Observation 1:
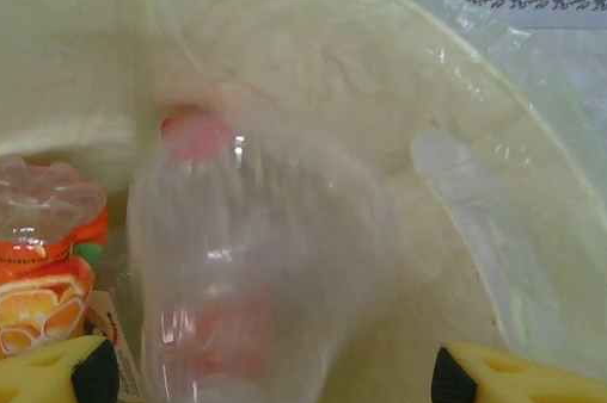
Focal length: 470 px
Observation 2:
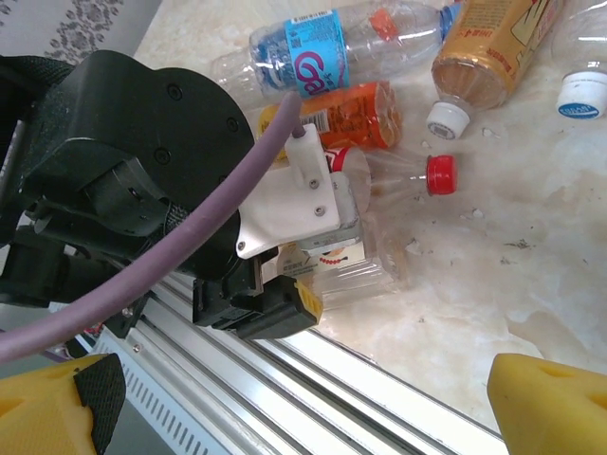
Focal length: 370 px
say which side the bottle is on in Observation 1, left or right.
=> left
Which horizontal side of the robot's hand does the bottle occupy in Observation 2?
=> right
